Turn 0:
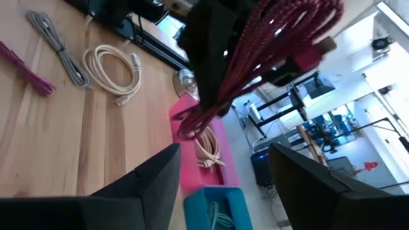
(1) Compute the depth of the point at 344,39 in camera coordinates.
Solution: 385.4 cm
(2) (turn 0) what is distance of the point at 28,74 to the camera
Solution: 33.0 cm
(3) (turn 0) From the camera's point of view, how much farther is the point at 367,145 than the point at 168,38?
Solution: 282.0 cm
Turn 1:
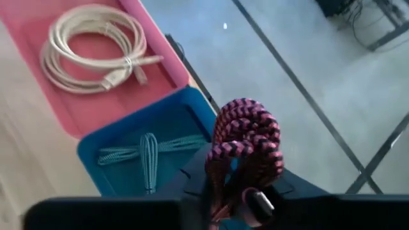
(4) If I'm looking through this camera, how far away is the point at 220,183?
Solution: 8.0 cm
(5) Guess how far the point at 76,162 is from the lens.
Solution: 29.5 cm
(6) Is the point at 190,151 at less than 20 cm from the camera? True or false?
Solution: false
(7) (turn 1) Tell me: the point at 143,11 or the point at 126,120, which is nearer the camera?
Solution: the point at 126,120
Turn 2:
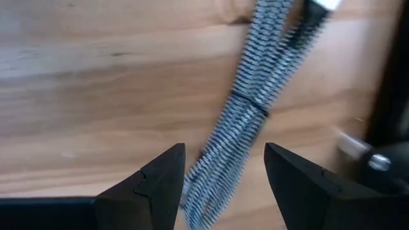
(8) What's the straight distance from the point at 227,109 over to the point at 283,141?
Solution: 4.7 cm
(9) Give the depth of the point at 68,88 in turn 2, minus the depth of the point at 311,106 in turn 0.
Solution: -388.5 cm
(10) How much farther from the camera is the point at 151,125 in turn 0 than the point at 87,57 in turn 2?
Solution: 42.3 cm
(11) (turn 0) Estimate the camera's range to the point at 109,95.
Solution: 45.5 cm
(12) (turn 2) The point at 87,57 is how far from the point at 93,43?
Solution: 0.7 cm
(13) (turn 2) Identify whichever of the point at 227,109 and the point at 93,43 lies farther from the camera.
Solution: the point at 227,109
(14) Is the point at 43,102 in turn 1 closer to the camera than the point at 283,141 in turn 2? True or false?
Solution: false
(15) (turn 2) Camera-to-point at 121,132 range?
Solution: 11.1 cm
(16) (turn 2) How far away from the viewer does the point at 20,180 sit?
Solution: 11.2 cm
